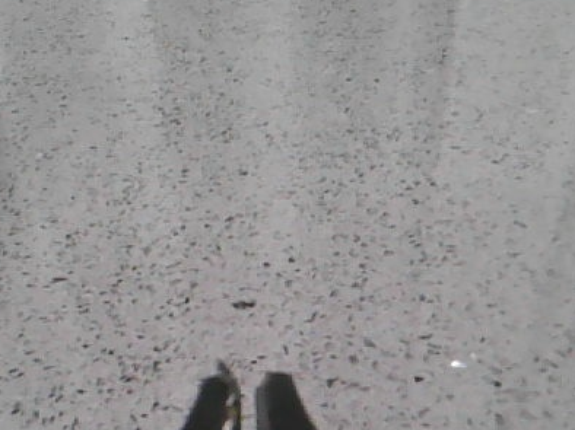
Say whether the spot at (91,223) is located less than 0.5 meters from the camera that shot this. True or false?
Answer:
true
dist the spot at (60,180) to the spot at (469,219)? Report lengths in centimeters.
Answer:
approximately 13.5 centimeters
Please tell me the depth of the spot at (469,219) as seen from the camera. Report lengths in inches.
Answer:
approximately 8.6 inches
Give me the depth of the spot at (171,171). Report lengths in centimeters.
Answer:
approximately 24.6 centimeters
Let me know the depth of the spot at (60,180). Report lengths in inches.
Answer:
approximately 9.5 inches
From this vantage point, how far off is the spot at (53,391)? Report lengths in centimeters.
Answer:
approximately 16.7 centimeters
